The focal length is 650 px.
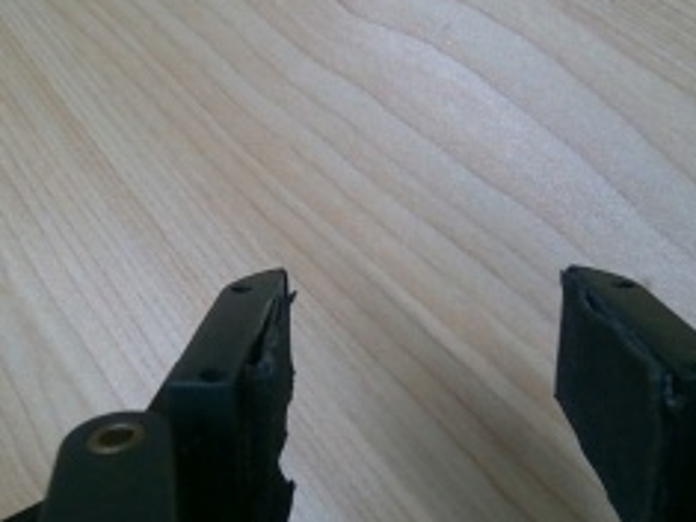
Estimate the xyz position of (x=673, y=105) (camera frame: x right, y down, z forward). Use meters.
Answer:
(0.070, -0.033, 0.135)

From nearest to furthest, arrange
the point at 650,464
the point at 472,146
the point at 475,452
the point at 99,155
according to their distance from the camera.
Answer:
the point at 650,464, the point at 475,452, the point at 472,146, the point at 99,155

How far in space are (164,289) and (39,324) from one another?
0.102 feet

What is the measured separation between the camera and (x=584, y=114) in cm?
13.9

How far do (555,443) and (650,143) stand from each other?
0.215 feet

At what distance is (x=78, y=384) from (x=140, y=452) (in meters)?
0.088

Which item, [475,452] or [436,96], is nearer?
[475,452]

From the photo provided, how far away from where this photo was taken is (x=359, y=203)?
0.470ft

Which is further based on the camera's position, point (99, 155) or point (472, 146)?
point (99, 155)

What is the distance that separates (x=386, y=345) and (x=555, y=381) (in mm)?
34

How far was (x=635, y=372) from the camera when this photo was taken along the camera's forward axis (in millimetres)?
72

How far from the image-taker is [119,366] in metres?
0.143

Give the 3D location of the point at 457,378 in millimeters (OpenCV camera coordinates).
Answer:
(22, 23, 127)

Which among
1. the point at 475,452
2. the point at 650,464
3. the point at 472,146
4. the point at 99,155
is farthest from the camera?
the point at 99,155

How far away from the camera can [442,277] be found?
13.4cm

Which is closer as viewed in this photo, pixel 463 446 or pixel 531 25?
pixel 463 446

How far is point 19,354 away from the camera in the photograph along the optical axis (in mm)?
149

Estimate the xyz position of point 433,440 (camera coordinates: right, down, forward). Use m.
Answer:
(0.017, 0.035, 0.124)

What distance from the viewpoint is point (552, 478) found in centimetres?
11.7

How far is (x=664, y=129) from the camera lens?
13.4 cm

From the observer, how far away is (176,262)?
5.84 inches

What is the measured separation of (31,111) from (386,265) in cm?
10.6
